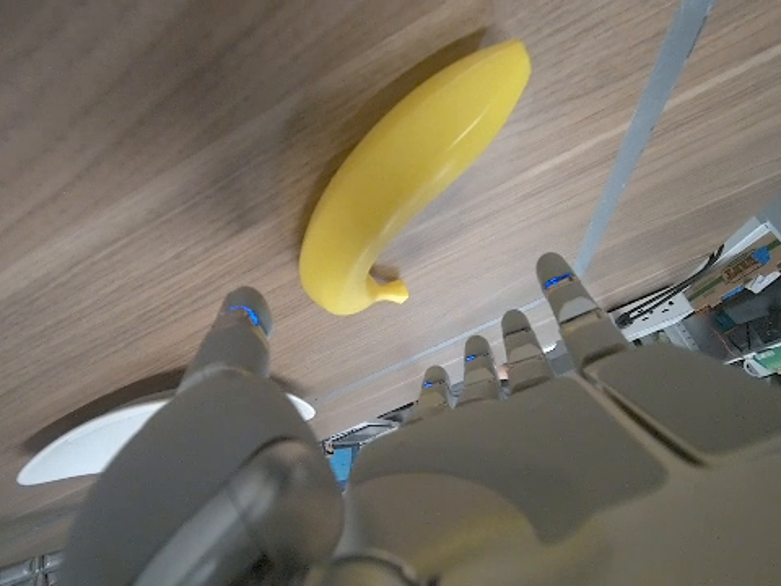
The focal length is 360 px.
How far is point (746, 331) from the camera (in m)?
1.698
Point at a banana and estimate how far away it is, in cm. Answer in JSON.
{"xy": [415, 181], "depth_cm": 15.0}
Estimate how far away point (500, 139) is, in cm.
18.1
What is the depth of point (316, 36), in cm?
11.6
